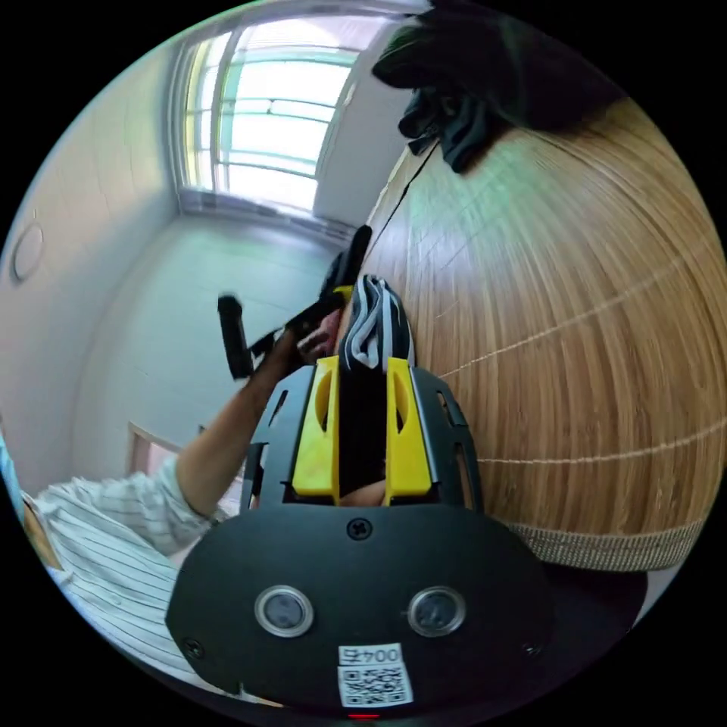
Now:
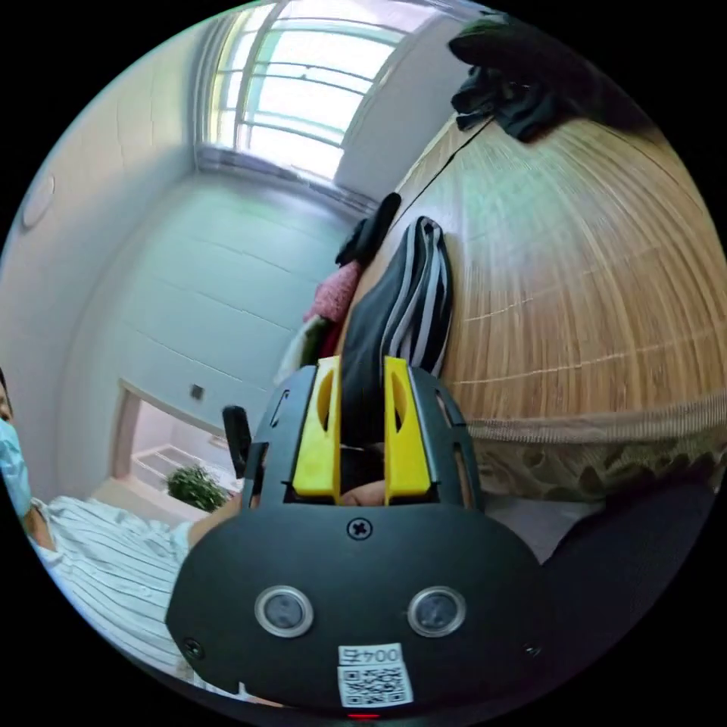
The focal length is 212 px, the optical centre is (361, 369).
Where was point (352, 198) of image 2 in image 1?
[332, 228]
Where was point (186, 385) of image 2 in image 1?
[193, 426]
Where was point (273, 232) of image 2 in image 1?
[259, 269]
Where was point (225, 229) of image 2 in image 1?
[213, 270]
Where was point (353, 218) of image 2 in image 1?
[335, 246]
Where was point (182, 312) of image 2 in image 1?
[180, 355]
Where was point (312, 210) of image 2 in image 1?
[295, 244]
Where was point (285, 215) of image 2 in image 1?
[269, 251]
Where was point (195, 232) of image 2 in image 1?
[186, 276]
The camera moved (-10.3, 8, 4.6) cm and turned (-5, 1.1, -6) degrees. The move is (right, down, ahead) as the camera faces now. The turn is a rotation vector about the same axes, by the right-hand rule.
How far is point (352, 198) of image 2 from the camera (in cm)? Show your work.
In image 1: (332, 228)
Lens distortion: too large to triangulate
Depth by eye ≈ 225.0 cm
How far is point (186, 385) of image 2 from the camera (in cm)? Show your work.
In image 1: (193, 426)
Lens distortion: too large to triangulate
Depth by eye ≈ 175.5 cm
